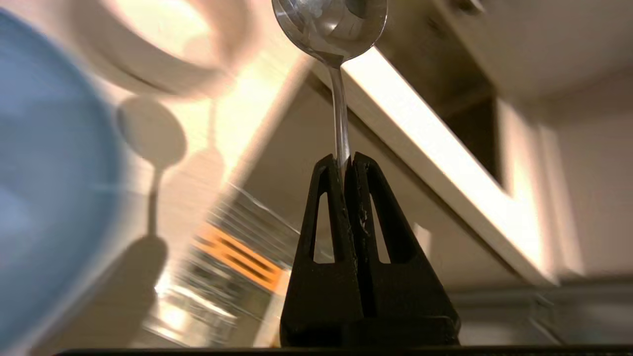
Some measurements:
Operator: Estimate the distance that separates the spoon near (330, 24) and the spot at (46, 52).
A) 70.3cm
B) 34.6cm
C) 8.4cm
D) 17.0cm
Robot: D) 17.0cm
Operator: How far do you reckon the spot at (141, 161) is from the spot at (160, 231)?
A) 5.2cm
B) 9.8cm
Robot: A) 5.2cm
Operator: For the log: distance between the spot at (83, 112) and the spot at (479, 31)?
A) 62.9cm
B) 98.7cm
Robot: B) 98.7cm
